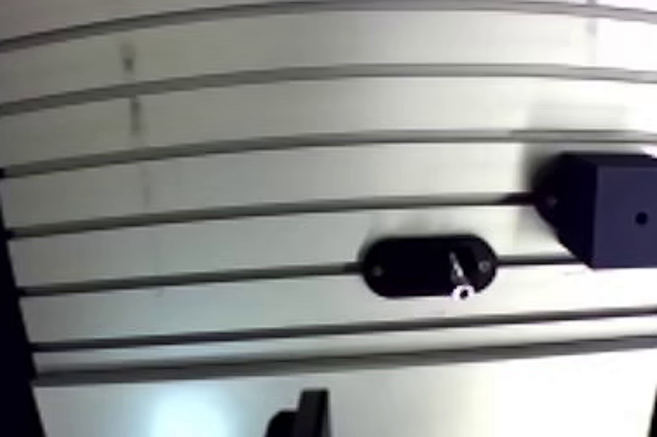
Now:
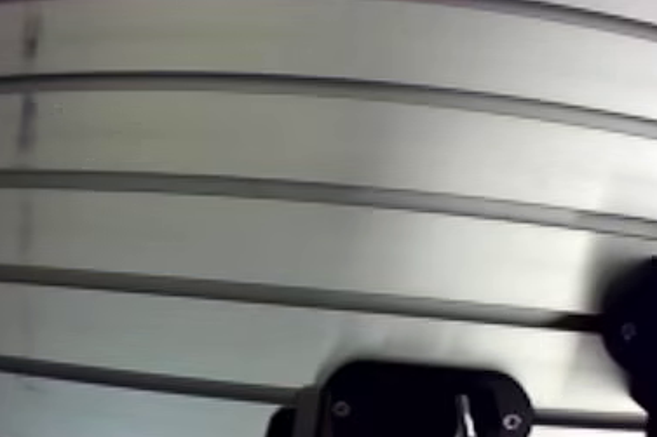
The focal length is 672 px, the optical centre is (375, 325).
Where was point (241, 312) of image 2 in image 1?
[304, 220]
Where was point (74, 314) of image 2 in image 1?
[188, 239]
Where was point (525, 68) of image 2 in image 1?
[466, 44]
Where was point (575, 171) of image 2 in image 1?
[505, 105]
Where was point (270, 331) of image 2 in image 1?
[324, 229]
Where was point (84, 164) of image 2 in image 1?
[183, 140]
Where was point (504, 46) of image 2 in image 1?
[451, 31]
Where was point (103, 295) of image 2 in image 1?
[208, 223]
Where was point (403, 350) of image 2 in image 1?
[409, 230]
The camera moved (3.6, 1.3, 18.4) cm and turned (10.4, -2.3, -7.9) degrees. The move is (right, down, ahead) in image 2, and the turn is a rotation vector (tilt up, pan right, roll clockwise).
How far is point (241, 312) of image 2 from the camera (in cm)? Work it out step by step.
Same point in image 1: (304, 220)
Lens distortion: small
With the camera's turn undone = (304, 220) rotated by (-10.4, 2.3, 7.9) degrees = (338, 336)
Parallax in x = 338 - 241 = 97 px
Pixels from centre = 338 - 375 = -37 px
Depth = (focal length × move right - pixels from centre × move ahead) / parallax = (672 × 3.6 - (-37) × 18.4) / 97 = (2419.2 - (-680.8)) / 97 = 3100 / 97 = 32.0 cm
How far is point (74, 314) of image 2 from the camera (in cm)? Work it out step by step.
Same point in image 1: (188, 239)
Lens distortion: too large to triangulate
Estimated depth ≈ 31.6 cm
